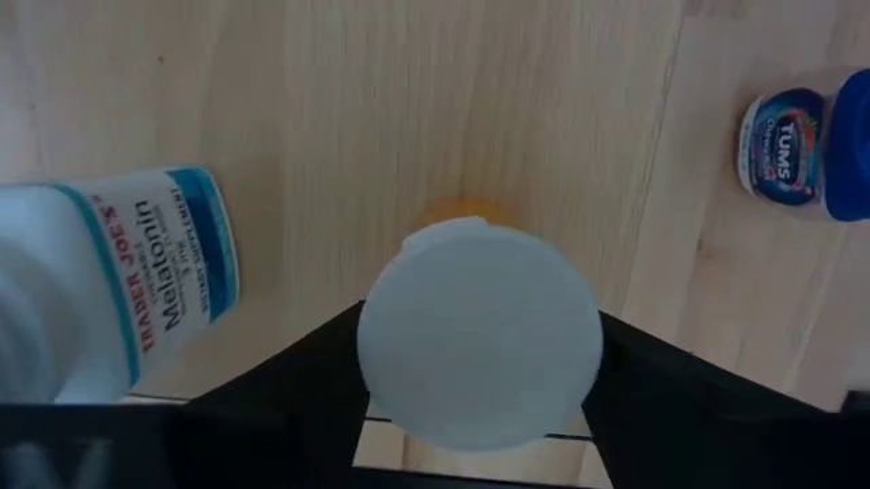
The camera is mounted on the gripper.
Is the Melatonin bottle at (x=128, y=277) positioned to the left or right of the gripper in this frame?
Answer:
left
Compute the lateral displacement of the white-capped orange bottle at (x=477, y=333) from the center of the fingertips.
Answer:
left by 0.3 cm
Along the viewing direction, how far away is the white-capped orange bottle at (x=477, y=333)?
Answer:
7.9 cm
